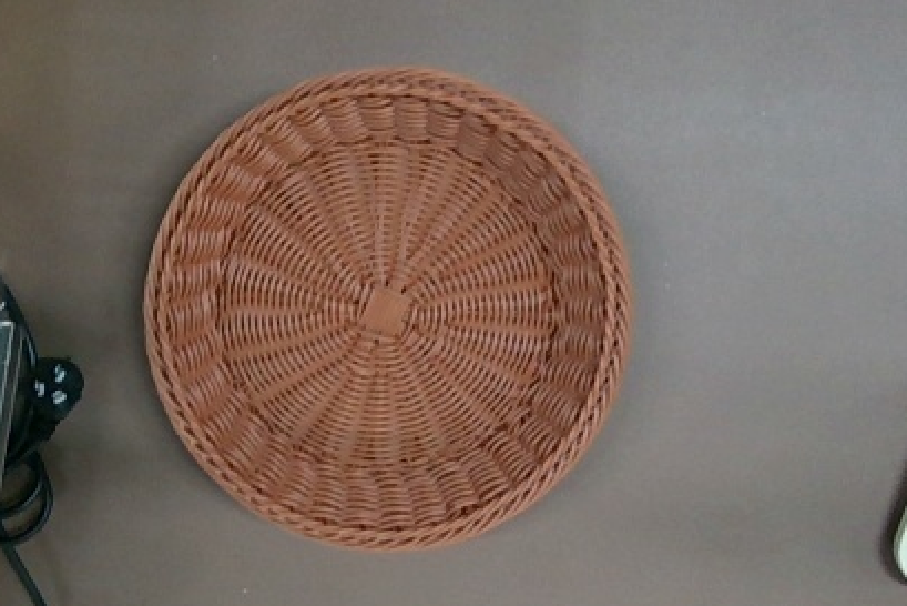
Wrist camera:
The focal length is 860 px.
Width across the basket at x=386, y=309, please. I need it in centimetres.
29.0 cm

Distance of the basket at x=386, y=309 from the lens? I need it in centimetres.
55.0 cm

